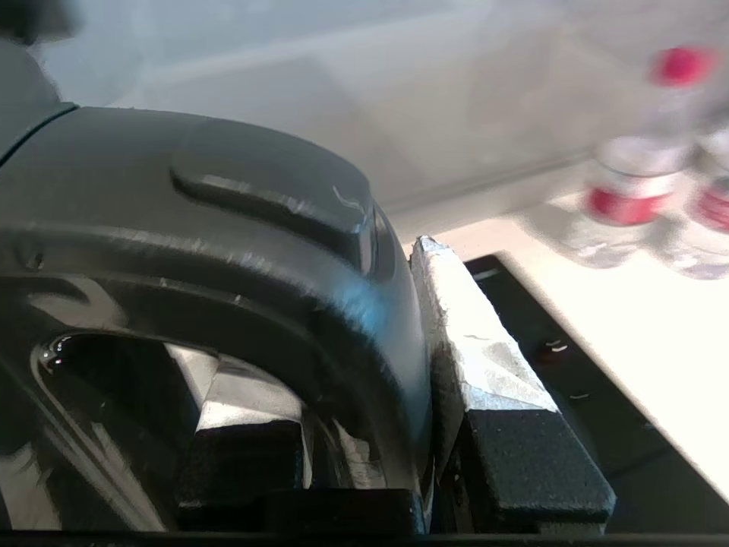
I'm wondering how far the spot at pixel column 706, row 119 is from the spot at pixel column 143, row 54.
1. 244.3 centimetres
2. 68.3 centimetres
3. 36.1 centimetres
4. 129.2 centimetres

2

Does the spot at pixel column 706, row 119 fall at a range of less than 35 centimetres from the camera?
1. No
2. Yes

1

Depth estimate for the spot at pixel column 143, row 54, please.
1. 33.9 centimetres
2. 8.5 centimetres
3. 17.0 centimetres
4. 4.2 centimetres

1

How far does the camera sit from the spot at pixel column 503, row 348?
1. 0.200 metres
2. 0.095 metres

2

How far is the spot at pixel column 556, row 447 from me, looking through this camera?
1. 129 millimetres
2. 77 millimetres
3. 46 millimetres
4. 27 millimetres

2

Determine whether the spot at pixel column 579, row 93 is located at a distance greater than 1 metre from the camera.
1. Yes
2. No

2

